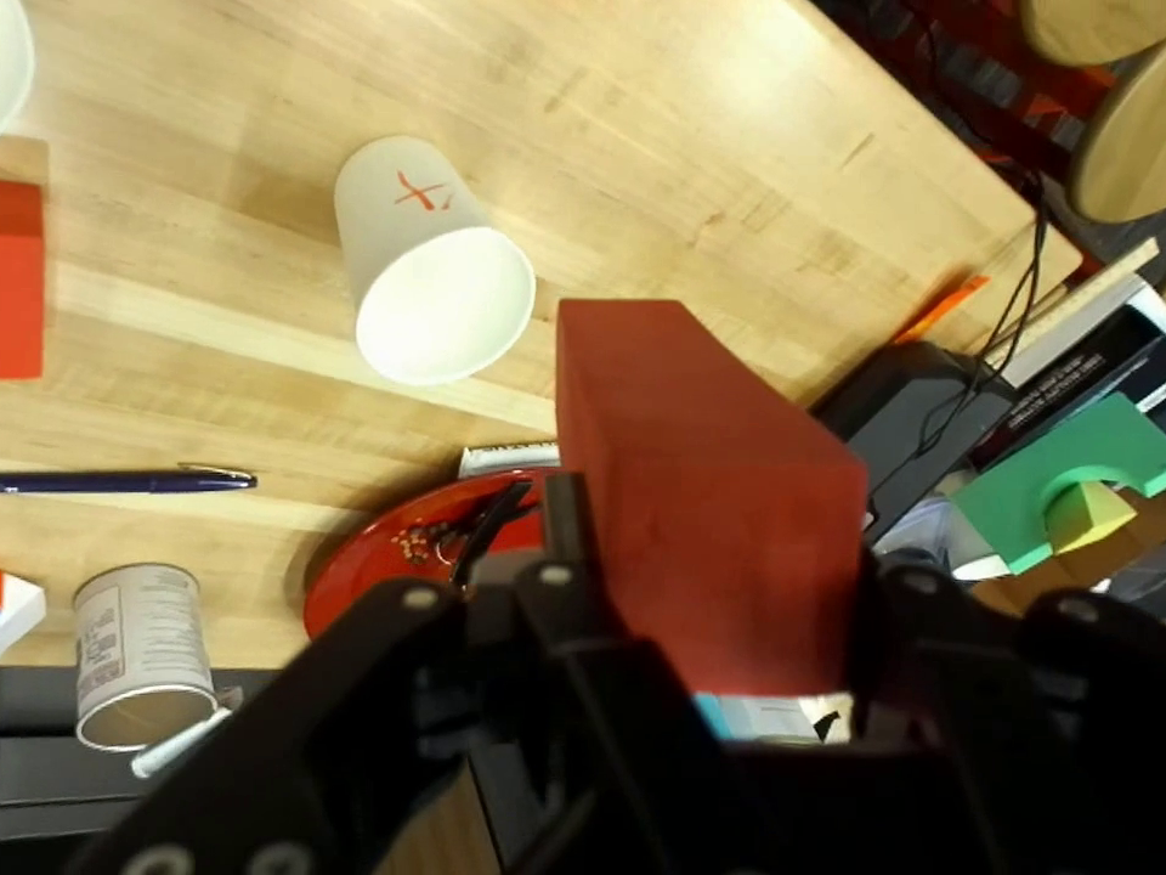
End to end, the white cup at 442,277 spans about 10.5 centimetres.
At full length, the can measures close to 11.0 centimetres.
Side to side, the width of the white cup at 442,277 is about 6.7 centimetres.
In this image, the depth of the white cup at 442,277 is roughly 34.9 centimetres.
